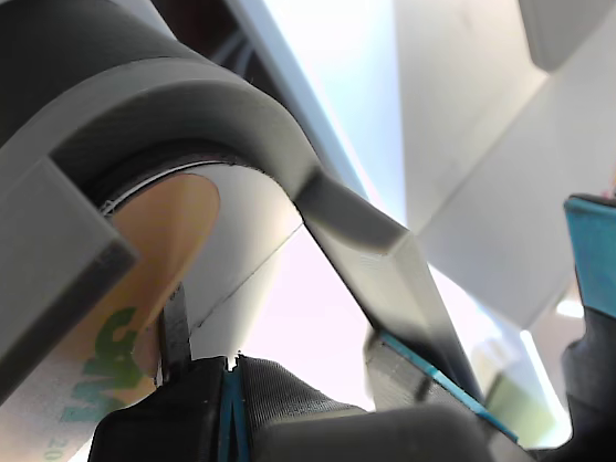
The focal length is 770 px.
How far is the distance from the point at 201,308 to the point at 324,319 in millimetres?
34

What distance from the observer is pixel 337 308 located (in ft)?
0.491

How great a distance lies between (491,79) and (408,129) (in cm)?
5.3

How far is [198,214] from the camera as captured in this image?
0.110 meters

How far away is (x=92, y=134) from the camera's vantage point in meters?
0.099

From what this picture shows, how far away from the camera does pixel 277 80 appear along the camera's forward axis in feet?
0.844

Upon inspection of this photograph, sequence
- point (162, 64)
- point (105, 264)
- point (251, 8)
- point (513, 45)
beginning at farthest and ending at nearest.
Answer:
point (513, 45) > point (251, 8) > point (162, 64) > point (105, 264)

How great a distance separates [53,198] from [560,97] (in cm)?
30.5

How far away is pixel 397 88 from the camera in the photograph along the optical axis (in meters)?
0.284

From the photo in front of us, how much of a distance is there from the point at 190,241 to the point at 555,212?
0.812 ft

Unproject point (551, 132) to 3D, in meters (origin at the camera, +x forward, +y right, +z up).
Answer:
(0.340, 0.114, 0.047)

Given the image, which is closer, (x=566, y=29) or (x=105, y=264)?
(x=105, y=264)

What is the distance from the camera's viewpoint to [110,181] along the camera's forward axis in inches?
4.00

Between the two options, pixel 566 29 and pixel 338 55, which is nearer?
pixel 338 55

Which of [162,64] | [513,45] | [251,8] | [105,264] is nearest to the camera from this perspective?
[105,264]

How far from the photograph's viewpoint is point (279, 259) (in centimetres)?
13.0

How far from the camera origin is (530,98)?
35.1 centimetres

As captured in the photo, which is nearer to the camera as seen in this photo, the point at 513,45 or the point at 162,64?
the point at 162,64

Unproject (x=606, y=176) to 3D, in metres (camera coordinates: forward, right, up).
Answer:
(0.320, 0.135, 0.025)

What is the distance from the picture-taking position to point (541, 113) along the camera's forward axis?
34.6 centimetres

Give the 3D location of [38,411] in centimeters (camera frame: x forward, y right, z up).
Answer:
(10.7, -4.1, -2.8)

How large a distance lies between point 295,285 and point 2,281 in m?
0.063
